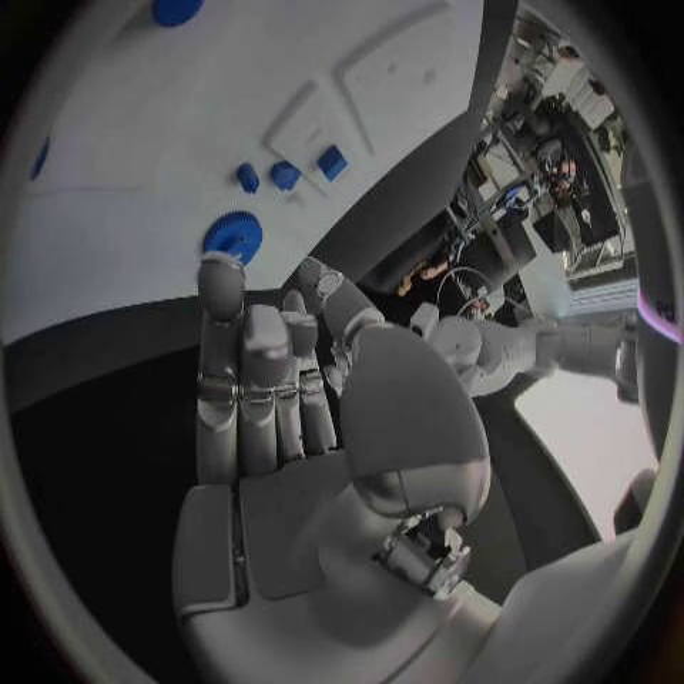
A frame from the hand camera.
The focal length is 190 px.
Prompt: Work out how much farther point column 406, row 220 lies from the camera than point column 429, row 177 does.
A) 0.103 m
B) 0.151 m
Response: B

Prompt: What's the distance from my viewpoint to point column 235, row 250?
A) 0.158 m
B) 0.312 m
Response: A

Prompt: How far is point column 297, row 154 from where the picture was taken?
A) 0.268 m
B) 0.126 m
C) 0.569 m
Response: B

Prompt: Which is closer to where the photo was taken from, point column 173, row 238 or point column 443, row 164?
A) point column 173, row 238
B) point column 443, row 164
Response: A

Prompt: Give me the range from the camera to point column 428, row 204.
A) 0.424 m
B) 1.142 m
C) 0.696 m
D) 0.258 m
Response: A

